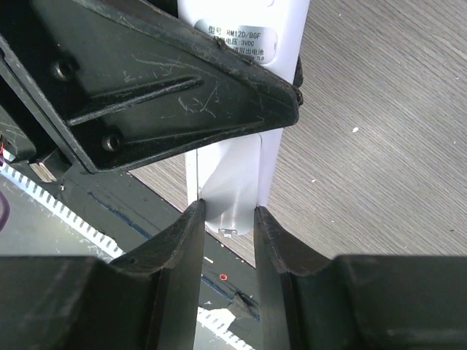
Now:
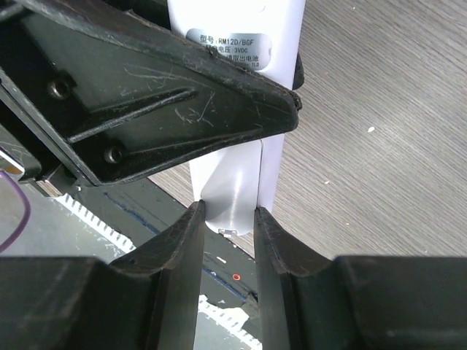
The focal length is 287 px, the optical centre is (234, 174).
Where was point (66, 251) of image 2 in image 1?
[45, 254]
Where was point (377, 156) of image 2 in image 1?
[361, 155]
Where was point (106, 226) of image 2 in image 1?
[89, 227]
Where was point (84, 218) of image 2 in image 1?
[66, 219]
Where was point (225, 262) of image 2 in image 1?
[212, 262]
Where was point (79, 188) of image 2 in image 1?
[62, 187]
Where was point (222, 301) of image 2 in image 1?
[209, 302]
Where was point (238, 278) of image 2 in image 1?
[225, 278]
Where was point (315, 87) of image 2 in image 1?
[303, 88]
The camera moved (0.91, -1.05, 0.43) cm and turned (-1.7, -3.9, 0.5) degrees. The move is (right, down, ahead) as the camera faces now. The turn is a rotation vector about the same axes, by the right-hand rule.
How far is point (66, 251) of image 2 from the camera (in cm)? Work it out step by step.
Same point in image 1: (45, 254)
Lens distortion: small
With the camera's turn undone = (45, 254) rotated by (1.7, 3.9, -0.5) degrees = (74, 243)
Disparity in x = 74 - 66 = 8 px, too small to triangulate
Depth: about 43.3 cm
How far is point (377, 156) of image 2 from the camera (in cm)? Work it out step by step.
Same point in image 1: (361, 155)
Lens distortion: small
With the camera's turn undone = (361, 155) rotated by (1.7, 3.9, -0.5) degrees = (385, 144)
Disparity in y = 144 - 156 = -12 px
Pixels from centre = 144 - 174 = -30 px
Depth = (focal length * move down - pixels from centre * move ahead) / disparity = (287 * (-1.05) - (-30) * 0.43) / (-12) = (-301.35 - (-12.9)) / (-12) = -288.45 / (-12) = 24.0 cm
